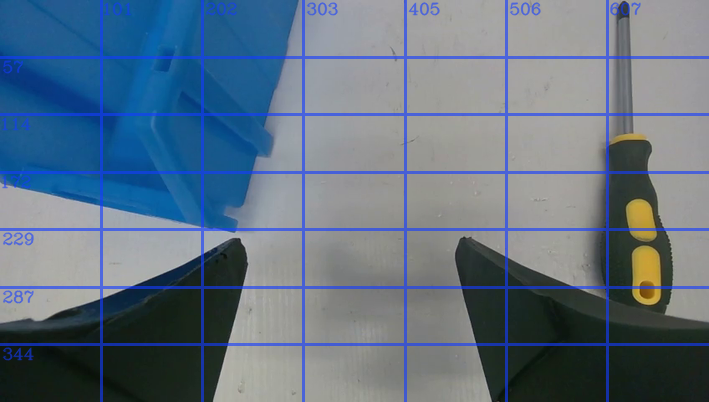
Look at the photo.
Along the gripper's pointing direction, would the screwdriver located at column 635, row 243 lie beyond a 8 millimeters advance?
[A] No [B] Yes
[B]

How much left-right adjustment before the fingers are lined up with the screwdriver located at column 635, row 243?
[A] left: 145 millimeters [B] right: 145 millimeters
[B]

